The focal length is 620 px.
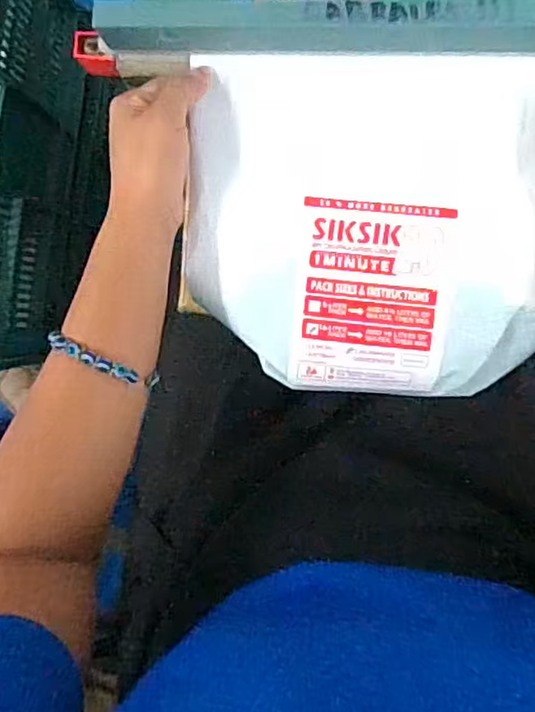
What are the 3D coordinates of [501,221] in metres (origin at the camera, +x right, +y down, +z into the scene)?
(0.144, -0.086, 0.384)

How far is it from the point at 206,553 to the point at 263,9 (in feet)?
1.163

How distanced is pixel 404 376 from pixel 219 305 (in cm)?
12.8

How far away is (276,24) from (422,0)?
0.276 ft

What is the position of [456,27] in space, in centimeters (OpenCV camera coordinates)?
(10.8, -18.8, 33.2)

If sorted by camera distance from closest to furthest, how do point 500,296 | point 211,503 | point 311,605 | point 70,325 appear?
point 311,605 → point 70,325 → point 500,296 → point 211,503

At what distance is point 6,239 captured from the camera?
0.635 m

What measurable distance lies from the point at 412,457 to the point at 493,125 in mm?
238

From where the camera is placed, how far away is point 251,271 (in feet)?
1.324

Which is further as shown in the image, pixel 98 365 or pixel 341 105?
pixel 341 105

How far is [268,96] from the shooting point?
385 mm

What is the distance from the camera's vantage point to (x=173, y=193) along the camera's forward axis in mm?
373

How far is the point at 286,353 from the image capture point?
41.3cm

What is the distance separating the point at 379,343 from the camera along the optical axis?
15.92 inches

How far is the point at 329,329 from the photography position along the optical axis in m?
0.404

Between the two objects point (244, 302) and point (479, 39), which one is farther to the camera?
point (244, 302)

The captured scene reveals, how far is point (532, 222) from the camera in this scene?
15.05 inches

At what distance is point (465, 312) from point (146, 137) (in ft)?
0.737

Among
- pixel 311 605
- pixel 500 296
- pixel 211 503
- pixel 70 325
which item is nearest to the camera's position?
pixel 311 605

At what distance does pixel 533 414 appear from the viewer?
44.8 centimetres

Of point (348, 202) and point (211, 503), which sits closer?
point (348, 202)

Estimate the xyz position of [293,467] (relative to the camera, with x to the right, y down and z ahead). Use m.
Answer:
(0.017, 0.076, 0.471)

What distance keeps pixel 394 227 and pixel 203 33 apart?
0.170 metres
